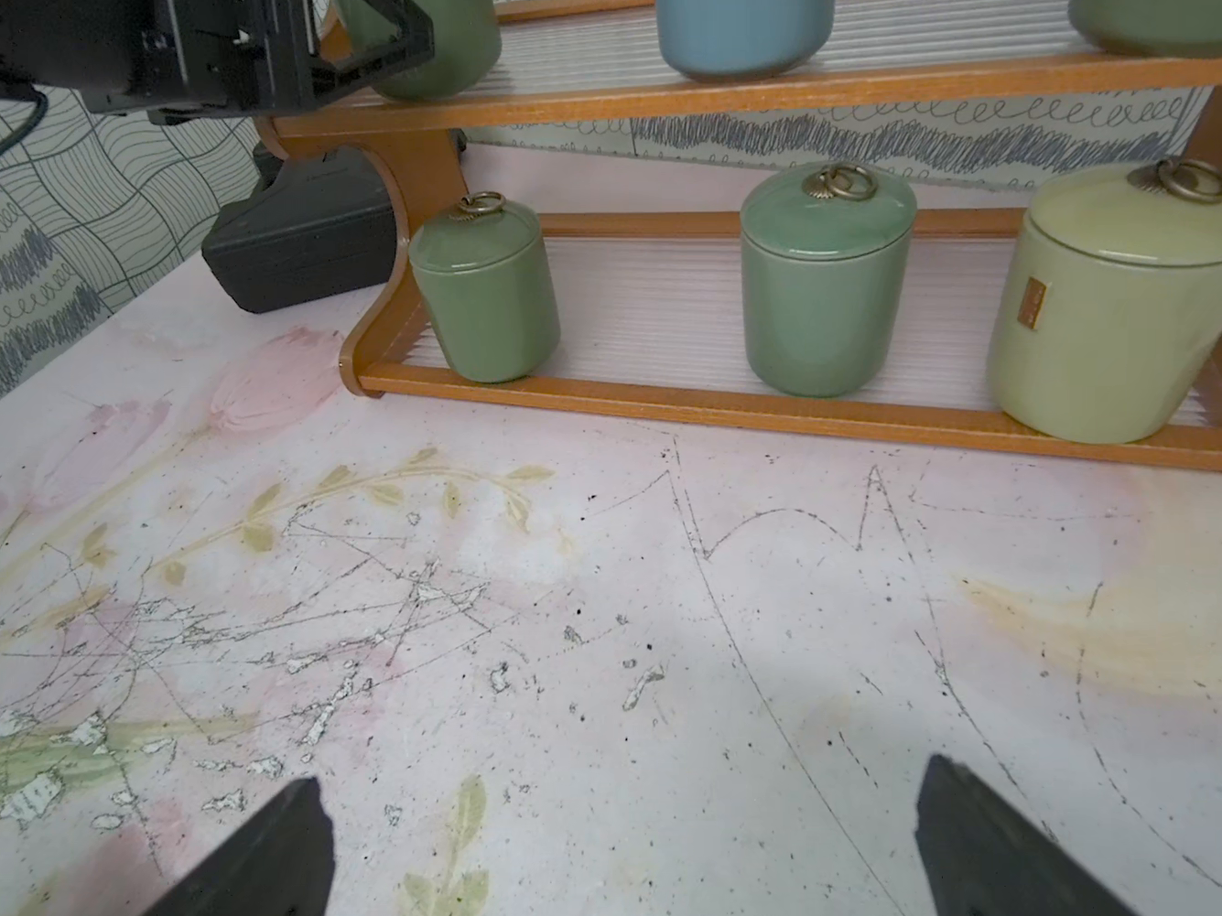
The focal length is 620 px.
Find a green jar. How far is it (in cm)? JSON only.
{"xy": [827, 221], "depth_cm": 27.4}
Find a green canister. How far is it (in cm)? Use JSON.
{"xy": [479, 259], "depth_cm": 32.0}
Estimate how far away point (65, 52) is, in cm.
19.2
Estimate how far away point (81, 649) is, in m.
0.337
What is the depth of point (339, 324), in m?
0.489
